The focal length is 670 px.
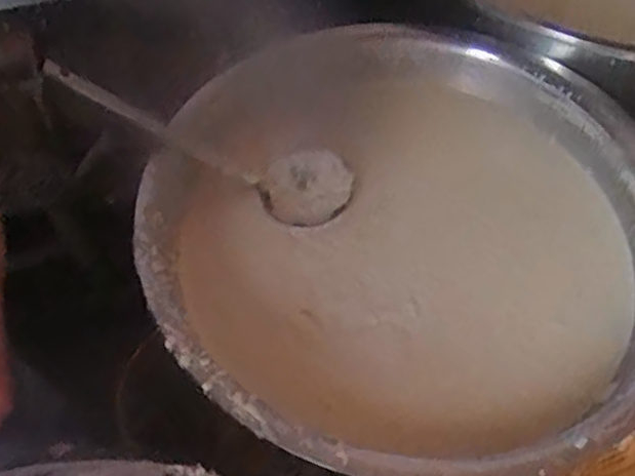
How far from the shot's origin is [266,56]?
0.849 metres

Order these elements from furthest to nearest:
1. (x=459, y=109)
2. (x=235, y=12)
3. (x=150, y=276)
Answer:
1. (x=235, y=12)
2. (x=459, y=109)
3. (x=150, y=276)

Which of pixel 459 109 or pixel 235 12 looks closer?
pixel 459 109

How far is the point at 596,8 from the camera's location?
1.038 metres

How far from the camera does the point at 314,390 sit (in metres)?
0.637

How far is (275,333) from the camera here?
0.669m

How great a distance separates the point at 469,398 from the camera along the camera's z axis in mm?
645

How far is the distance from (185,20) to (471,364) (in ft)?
2.760

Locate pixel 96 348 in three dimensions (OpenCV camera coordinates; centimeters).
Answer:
(-39.4, 19.7, 120.0)

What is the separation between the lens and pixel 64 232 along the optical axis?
1.198 metres

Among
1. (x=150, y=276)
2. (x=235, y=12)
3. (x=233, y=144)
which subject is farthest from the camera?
(x=235, y=12)

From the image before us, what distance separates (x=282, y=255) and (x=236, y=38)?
2.035 feet

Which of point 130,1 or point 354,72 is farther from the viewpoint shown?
point 130,1

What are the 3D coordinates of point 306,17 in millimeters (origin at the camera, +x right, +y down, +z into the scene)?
(-19, -379, 1160)

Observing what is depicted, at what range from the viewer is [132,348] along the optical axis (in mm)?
1206

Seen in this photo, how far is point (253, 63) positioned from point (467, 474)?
0.544 m

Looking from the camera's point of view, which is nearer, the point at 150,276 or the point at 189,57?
the point at 150,276

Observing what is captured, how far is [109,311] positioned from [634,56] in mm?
923

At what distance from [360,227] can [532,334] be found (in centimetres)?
21.6

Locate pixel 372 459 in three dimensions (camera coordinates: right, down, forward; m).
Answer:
(0.044, 0.177, 0.537)

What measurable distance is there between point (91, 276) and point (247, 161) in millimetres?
582

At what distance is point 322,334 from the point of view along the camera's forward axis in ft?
2.214

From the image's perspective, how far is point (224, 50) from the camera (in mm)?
1202
